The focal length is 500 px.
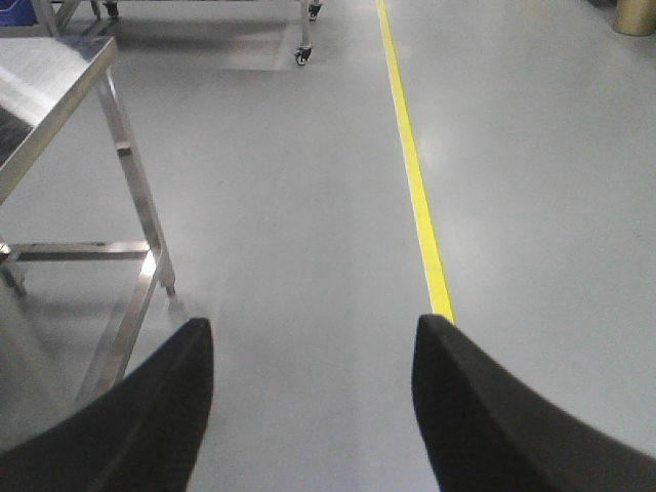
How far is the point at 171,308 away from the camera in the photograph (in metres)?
1.487

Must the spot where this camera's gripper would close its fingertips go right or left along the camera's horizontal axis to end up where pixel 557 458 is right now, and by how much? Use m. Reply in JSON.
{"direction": "right", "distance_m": 0.031}

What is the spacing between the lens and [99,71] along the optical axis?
1.027 metres

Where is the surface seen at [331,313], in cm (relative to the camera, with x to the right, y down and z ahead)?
(4.6, 25.6, 145.7)

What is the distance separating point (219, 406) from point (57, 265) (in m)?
0.771

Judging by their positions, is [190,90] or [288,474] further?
[190,90]

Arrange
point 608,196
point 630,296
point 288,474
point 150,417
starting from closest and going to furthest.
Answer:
point 150,417 < point 288,474 < point 630,296 < point 608,196

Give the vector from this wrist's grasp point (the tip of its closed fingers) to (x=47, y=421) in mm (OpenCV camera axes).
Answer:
(-464, 313, 765)

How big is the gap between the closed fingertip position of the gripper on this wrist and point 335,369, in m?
1.244

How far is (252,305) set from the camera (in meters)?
1.484

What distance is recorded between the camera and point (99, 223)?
5.903 ft

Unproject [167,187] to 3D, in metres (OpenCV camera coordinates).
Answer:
(-0.569, -0.143, 1.951)

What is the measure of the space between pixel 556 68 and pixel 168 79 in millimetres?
2061

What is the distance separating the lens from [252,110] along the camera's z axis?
7.943 feet

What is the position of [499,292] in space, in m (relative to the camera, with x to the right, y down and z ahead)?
(0.547, 0.204, 1.511)

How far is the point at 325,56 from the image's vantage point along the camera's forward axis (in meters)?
2.890

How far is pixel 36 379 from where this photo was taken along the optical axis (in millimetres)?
829

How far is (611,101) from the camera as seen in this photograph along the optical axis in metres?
2.418

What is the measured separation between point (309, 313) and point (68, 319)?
2.267 ft

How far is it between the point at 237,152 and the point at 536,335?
1340mm

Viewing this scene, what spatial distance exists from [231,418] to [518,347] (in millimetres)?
766

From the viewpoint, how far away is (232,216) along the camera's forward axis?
71.21 inches

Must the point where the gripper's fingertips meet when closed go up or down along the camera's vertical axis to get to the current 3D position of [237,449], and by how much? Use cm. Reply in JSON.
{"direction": "down", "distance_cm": 48.1}

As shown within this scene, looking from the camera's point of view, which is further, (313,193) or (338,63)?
(338,63)

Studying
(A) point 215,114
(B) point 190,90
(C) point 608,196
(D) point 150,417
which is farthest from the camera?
(B) point 190,90

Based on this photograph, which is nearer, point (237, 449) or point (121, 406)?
point (121, 406)

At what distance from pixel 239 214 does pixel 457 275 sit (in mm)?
777
